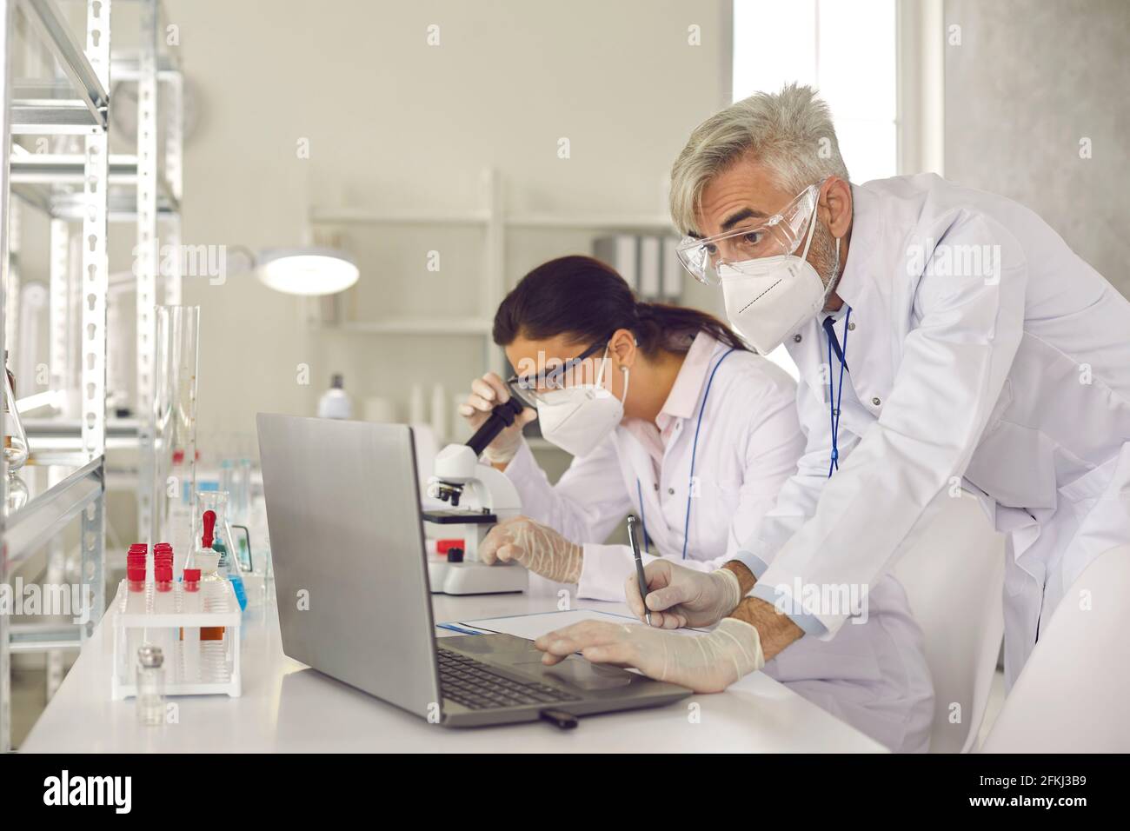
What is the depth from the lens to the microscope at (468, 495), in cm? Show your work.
Edge pixels: (514, 393), (518, 593)
True size across the line of sight ≈ 34.5 cm
Size in the image = √((518 − 514)² + (593 − 393)²) = 200 px
Focal length ≈ 1030 px
Depth = focal length × true size / size in the image = 1030 × 34.5 / 200 = 177.7 cm
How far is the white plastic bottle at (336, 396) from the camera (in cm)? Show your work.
Edge pixels: (335, 373), (335, 419)
True size across the line of sight ≈ 16.7 cm
Size in the image = 419 − 373 = 46 px
Depth = focal length × true size / size in the image = 1030 × 16.7 / 46 = 373.9 cm
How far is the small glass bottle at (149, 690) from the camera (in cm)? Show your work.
Edge pixels: (149, 644), (151, 726)
True size across the line of sight ≈ 7.0 cm
Size in the image = √((151 − 149)² + (726 − 644)²) = 82 px
Depth = focal length × true size / size in the image = 1030 × 7.0 / 82 = 87.9 cm
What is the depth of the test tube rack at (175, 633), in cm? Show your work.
Edge pixels: (111, 641), (241, 641)
True size across the line of sight ≈ 12.3 cm
Size in the image = 241 − 111 = 130 px
Depth = focal length × true size / size in the image = 1030 × 12.3 / 130 = 97.5 cm
